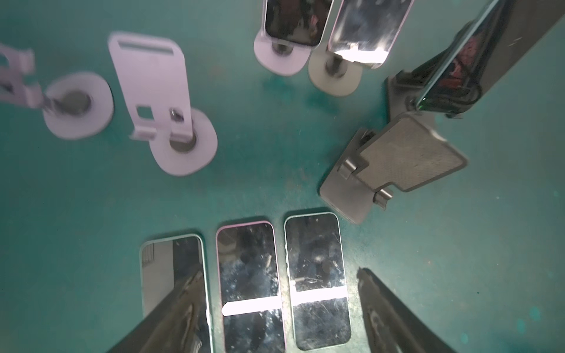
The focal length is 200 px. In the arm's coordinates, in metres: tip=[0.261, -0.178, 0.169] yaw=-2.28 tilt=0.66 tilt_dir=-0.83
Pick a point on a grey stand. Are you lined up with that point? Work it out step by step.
Grey stand: pixel (333, 78)
Where the gripper would land, going straight down: (264, 237)
Error right in the picture ≈ 0.104 m
Error up in the picture ≈ 0.215 m
Picture right, in the arm's axes = (cos(yaw), sin(yaw)) = (cos(-2.28), sin(-2.28)) = (-0.651, -0.759)
Picture up, in the arm's axes = (-sin(yaw), cos(yaw)) = (0.759, -0.651)
Move = error right × picture right + error up × picture up = 0.104 × (-0.651, -0.759) + 0.215 × (0.759, -0.651) = (0.095, -0.219) m
Goal = tip + move = (0.261, -0.178) + (0.095, -0.219) = (0.356, -0.397) m
Length of the move = √(0.095² + (-0.219)²) = 0.239 m
Lined up (within 0.02 m)? 0.239 ≥ 0.02, so no
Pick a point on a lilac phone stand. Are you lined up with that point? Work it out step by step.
Lilac phone stand: pixel (275, 58)
Where the gripper would land, going straight down: (264, 237)
Error right in the picture ≈ 0.016 m
Error up in the picture ≈ 0.241 m
Picture right, in the arm's axes = (cos(yaw), sin(yaw)) = (cos(-2.28), sin(-2.28)) = (-0.651, -0.759)
Picture up, in the arm's axes = (-sin(yaw), cos(yaw)) = (0.759, -0.651)
Move = error right × picture right + error up × picture up = 0.016 × (-0.651, -0.759) + 0.241 × (0.759, -0.651) = (0.173, -0.169) m
Goal = tip + move = (0.261, -0.178) + (0.173, -0.169) = (0.434, -0.347) m
Length of the move = √(0.173² + (-0.169)²) = 0.242 m
Lined up (within 0.02 m)? 0.242 ≥ 0.02, so no
